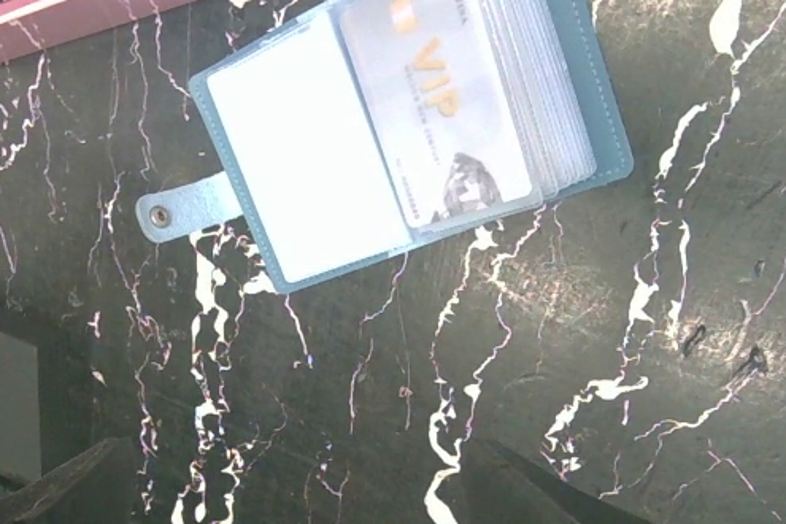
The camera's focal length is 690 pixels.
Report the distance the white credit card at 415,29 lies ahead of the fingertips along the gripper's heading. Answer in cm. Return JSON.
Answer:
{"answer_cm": 16.7}
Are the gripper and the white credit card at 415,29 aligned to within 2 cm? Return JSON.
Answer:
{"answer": false}
